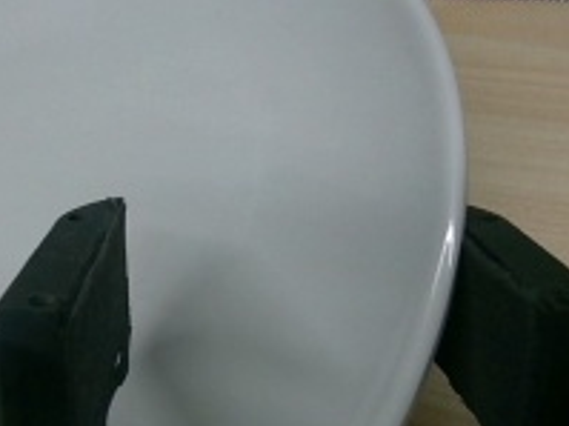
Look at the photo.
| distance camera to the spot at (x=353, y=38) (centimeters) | 11.6 |
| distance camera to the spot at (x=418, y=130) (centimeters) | 9.6 |
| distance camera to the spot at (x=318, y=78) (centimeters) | 11.9 |
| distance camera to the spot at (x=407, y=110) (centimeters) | 9.9 |
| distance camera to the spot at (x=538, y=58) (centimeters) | 16.4 |
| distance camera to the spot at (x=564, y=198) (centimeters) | 14.3 |
